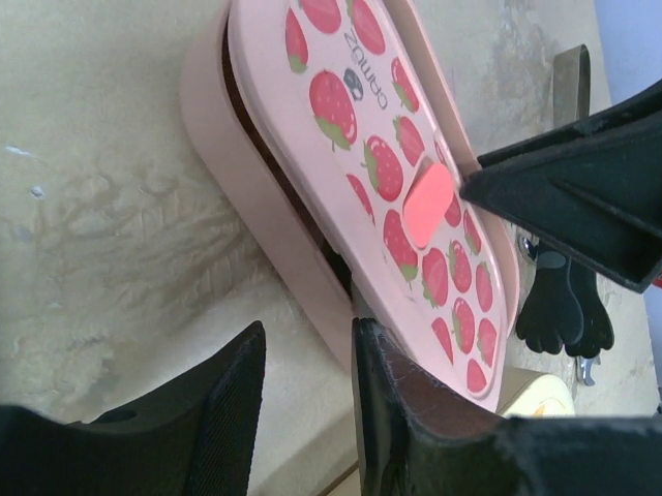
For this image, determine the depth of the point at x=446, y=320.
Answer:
It's about 161 mm away.
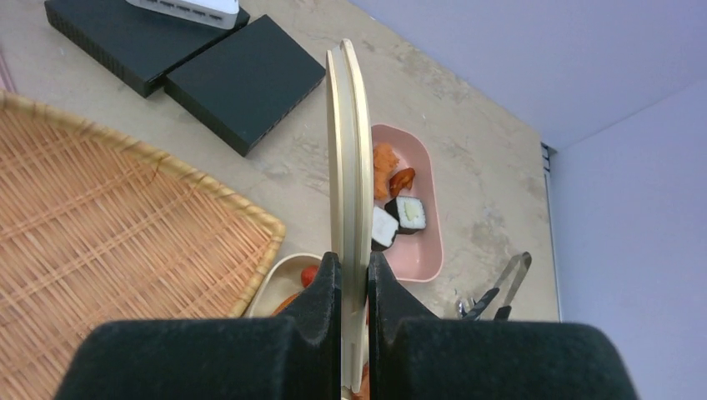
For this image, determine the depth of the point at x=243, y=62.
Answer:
It's about 385 mm away.
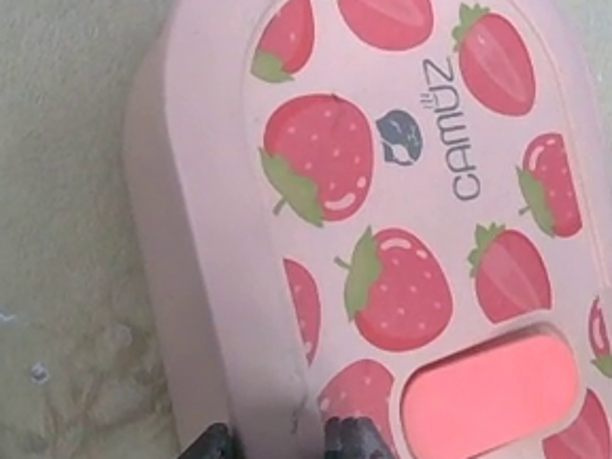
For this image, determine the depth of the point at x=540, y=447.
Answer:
It's about 175 mm away.
